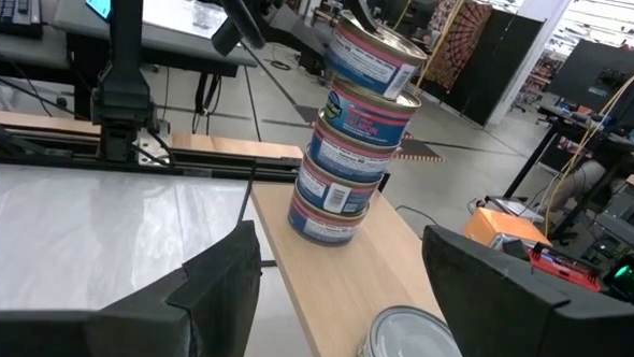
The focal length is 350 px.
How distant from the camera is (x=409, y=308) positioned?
0.284 metres

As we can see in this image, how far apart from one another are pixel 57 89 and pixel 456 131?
16.971 ft

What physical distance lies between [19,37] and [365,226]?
892 millimetres

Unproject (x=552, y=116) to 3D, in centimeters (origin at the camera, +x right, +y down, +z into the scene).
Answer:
(190.9, -50.0, 277.3)

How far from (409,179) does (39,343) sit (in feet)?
10.815

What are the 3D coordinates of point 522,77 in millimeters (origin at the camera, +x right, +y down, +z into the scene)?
(3192, -1559, 5319)

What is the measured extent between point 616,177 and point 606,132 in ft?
1.827

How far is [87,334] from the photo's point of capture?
0.037 meters

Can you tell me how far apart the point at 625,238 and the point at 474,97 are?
3945 millimetres

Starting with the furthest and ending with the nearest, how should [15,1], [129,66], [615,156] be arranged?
1. [615,156]
2. [15,1]
3. [129,66]

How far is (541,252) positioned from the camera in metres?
1.930

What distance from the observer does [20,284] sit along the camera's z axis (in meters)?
0.380

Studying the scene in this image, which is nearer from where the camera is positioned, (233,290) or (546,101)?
(233,290)

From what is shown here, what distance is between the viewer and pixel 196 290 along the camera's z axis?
0.064 metres

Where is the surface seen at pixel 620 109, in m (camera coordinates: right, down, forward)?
(2.029, -0.463, 2.287)

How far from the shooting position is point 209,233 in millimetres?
544

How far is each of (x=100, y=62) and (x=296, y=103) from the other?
3.119m

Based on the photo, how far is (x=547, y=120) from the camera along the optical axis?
290.4cm

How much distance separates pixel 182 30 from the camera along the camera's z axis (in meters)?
0.927

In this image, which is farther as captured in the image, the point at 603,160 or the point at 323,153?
the point at 603,160

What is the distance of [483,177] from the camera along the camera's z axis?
12.541 ft

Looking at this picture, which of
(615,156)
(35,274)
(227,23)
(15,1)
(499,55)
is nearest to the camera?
(227,23)

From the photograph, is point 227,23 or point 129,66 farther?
point 129,66
